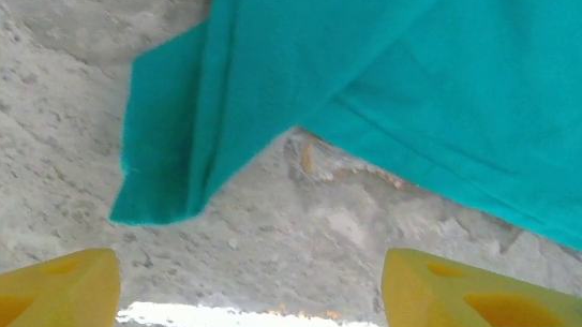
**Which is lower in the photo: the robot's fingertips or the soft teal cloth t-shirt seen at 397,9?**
the robot's fingertips

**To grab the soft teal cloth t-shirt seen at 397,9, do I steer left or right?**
right

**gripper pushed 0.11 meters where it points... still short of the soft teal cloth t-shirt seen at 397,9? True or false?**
false

